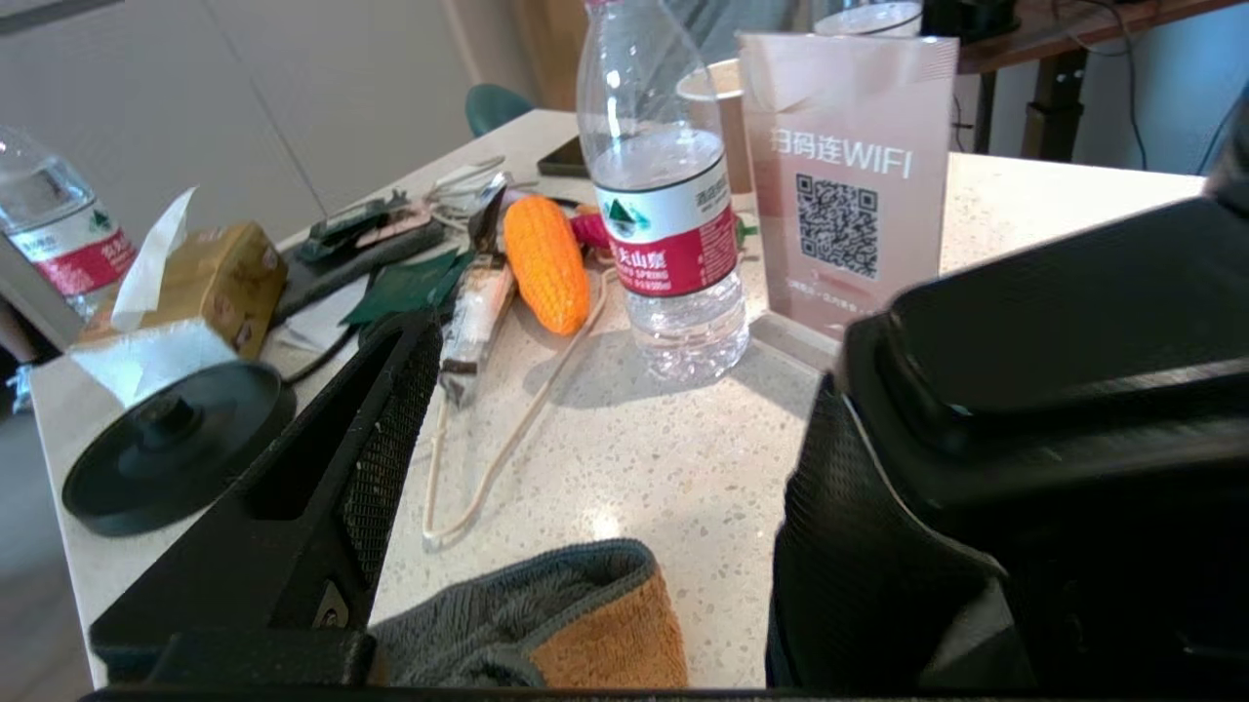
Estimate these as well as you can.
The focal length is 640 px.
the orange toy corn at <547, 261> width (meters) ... 0.047
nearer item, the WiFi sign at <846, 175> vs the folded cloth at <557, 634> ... folded cloth
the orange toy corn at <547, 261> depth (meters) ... 0.408
